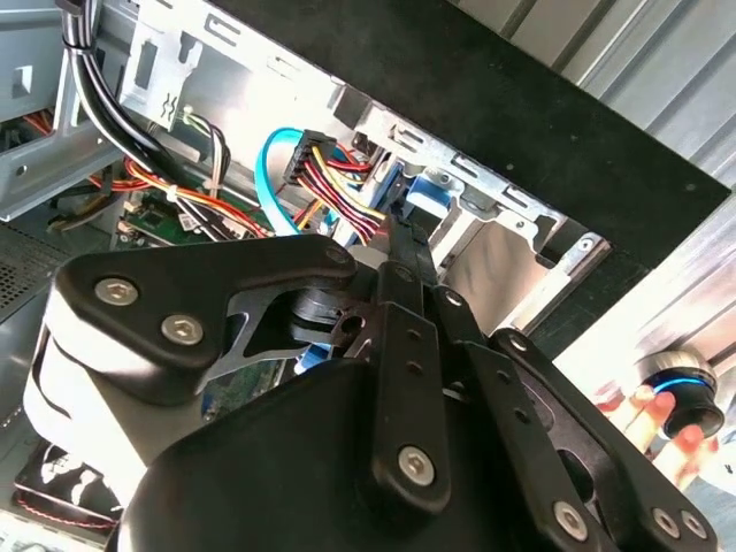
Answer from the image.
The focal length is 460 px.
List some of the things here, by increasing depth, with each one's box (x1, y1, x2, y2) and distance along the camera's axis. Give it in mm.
black power connector: [284, 130, 337, 185], 183 mm
multicolored wire bundle: [297, 147, 385, 244], 186 mm
black cable bundle: [56, 0, 185, 183], 205 mm
multicolored wire bundle: [124, 159, 273, 238], 252 mm
multicolored wire bundle: [177, 106, 231, 198], 286 mm
green circuit board: [123, 190, 271, 246], 337 mm

